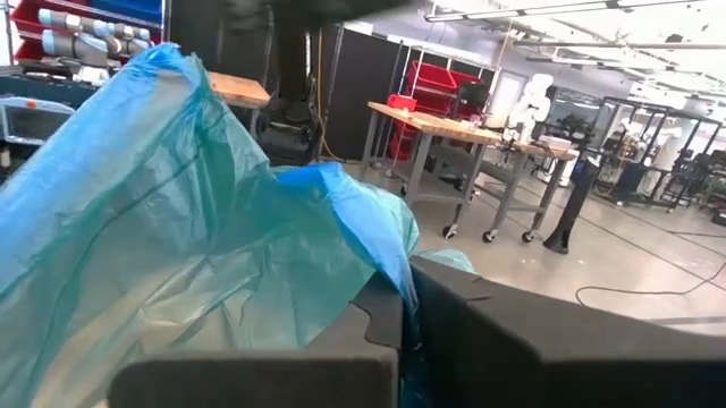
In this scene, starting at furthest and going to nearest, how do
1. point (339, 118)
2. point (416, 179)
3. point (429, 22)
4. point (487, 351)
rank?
1. point (429, 22)
2. point (339, 118)
3. point (416, 179)
4. point (487, 351)

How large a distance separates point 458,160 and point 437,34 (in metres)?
2.868

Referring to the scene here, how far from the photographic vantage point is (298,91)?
50.4cm

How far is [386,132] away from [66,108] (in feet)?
10.127

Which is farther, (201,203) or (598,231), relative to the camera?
(598,231)

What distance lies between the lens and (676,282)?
11.771 ft

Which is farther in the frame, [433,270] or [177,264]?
[177,264]

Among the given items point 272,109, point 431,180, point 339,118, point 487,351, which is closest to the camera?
point 487,351

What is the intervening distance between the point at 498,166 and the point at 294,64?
3481 millimetres

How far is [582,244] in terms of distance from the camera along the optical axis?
4093 mm

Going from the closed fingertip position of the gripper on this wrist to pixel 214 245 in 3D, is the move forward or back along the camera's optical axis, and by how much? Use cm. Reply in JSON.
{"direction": "forward", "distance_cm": 4.1}

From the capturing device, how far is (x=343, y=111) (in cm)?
455.4

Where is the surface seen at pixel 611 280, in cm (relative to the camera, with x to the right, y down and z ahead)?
(227.7, 68.6, 336.4)

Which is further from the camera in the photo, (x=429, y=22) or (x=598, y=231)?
(x=429, y=22)

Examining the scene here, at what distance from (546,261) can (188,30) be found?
4.317 meters

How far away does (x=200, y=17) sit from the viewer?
384.2cm

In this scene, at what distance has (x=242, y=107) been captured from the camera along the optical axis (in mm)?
2334

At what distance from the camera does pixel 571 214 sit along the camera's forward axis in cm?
372.1

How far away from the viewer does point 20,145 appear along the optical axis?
194.7cm

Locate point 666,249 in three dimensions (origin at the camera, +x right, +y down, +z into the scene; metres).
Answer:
(3.701, 0.537, 4.472)

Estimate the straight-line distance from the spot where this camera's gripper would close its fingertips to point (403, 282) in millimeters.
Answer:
24

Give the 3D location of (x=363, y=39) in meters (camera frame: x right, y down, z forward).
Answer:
(-0.018, -1.999, 4.382)

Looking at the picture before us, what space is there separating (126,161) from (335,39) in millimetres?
4590

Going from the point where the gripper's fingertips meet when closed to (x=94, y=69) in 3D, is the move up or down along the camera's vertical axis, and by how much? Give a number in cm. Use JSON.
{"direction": "up", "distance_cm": 76.7}

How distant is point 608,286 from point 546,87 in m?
1.836

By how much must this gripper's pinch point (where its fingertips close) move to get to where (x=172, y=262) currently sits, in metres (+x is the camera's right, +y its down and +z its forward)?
(-0.089, 0.004, 0.040)

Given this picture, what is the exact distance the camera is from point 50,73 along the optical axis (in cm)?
193.2
